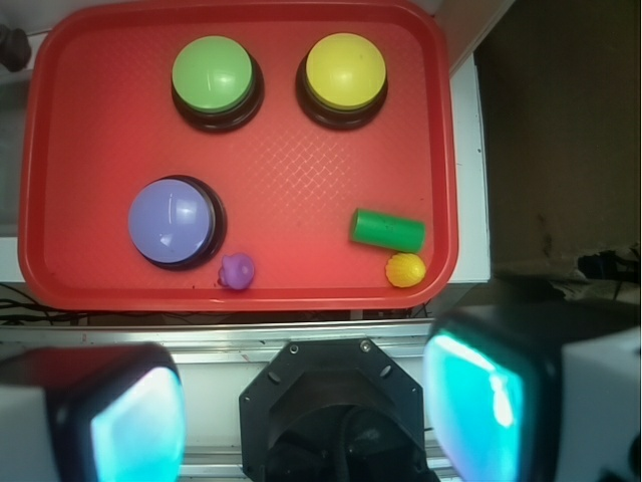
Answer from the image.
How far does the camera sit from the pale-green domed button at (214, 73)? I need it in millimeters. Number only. 295
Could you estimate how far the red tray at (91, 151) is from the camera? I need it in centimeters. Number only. 31.8
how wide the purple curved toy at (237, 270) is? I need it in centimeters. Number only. 3.1
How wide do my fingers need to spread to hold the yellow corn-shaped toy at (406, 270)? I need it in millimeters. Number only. 35
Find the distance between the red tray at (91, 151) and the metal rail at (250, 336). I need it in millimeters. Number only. 241
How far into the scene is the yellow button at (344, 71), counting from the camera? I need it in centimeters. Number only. 29.6
